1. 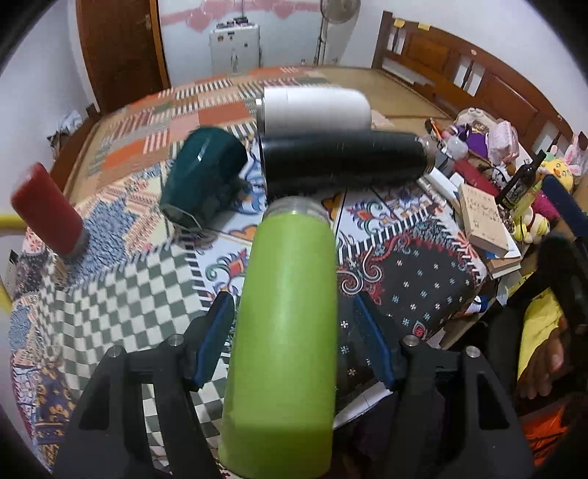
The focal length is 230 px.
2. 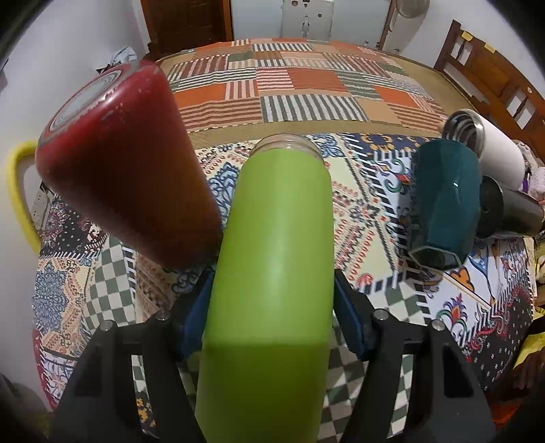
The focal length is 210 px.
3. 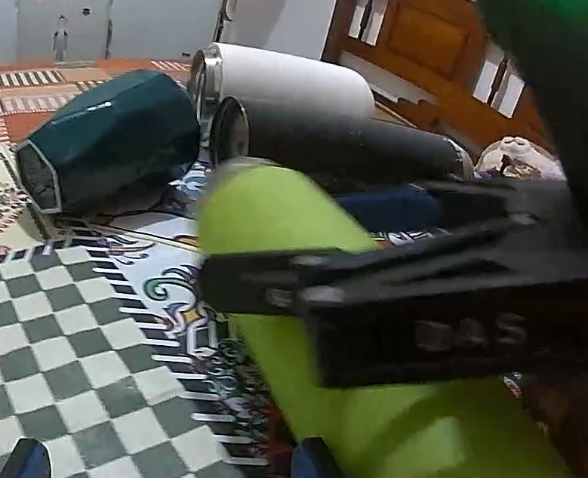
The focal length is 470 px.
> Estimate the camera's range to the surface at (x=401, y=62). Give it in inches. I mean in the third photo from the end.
40.9 in
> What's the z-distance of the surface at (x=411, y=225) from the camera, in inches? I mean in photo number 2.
5.1 in
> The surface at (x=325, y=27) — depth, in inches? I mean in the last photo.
72.6 in
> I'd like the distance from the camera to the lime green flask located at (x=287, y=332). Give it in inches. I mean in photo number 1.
3.8 in
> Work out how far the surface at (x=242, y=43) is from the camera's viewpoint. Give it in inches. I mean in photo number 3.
90.0 in
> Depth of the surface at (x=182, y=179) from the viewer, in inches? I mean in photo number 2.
3.0 in
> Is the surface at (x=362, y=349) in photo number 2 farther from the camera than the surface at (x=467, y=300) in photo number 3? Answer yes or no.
No
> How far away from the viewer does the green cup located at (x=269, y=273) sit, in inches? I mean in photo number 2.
3.2 in
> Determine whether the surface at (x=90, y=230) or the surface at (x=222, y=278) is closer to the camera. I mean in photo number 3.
The surface at (x=222, y=278)
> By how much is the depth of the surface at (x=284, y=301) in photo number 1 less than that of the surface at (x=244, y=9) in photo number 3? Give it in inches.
83.1 in
